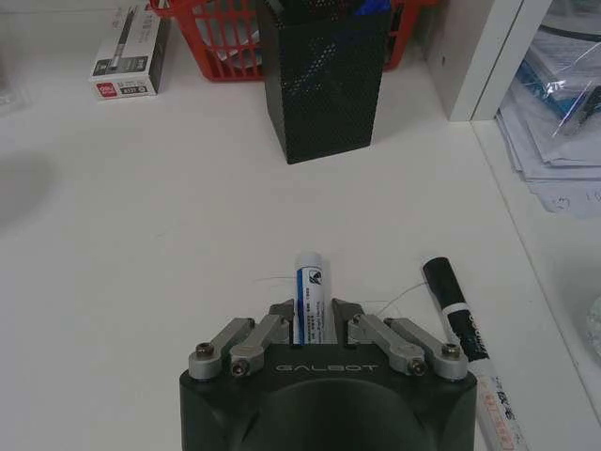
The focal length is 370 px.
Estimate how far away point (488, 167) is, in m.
0.29
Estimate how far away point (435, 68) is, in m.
0.34
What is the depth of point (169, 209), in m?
0.28
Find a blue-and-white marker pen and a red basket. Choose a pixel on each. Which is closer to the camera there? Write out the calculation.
Blue-and-white marker pen: at (310, 305), depth ≈ 21.6 cm
Red basket: at (218, 33), depth ≈ 31.2 cm
Compare the depths: 21.6 < 31.2
Answer: blue-and-white marker pen
